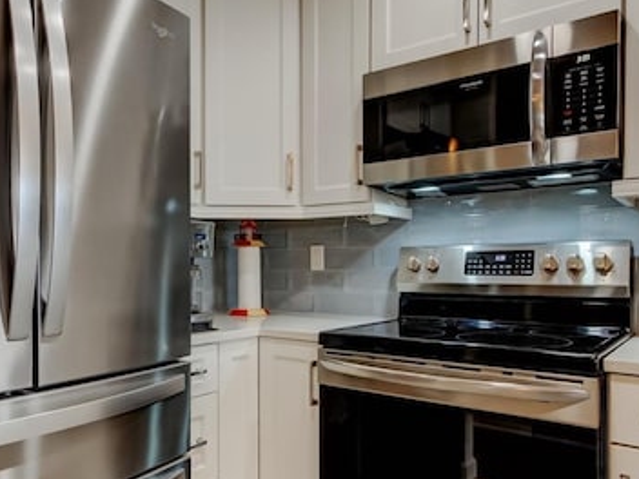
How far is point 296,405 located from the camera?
6.59 ft

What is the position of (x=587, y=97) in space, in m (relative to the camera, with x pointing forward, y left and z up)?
(1.78, -0.74, 0.40)

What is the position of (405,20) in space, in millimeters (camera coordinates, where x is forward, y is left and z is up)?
(2120, -286, 752)

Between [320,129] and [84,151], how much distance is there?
50.0 inches

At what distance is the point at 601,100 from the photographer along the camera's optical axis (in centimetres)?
176

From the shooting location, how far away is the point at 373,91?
2.16 metres

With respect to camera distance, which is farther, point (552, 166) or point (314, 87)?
point (314, 87)

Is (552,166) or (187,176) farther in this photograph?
(552,166)

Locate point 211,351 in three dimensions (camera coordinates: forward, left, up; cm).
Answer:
(189, 36, -37)

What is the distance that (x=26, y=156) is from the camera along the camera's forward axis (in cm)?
101

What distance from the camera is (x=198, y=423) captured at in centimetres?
184

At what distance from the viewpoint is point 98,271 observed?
47.0 inches

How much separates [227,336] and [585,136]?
1.22m

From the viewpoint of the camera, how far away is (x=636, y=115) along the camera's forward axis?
1.75 metres

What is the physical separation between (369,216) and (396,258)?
0.72 feet

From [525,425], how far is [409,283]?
82 centimetres

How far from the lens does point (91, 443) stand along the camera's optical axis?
3.86ft

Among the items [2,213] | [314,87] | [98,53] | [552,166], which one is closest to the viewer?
[2,213]

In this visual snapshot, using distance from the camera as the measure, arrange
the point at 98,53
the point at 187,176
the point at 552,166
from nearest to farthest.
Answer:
1. the point at 98,53
2. the point at 187,176
3. the point at 552,166

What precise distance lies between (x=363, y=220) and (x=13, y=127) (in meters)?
1.67

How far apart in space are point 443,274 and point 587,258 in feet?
1.51

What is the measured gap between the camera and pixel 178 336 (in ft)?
4.67

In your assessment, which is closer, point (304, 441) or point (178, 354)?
point (178, 354)
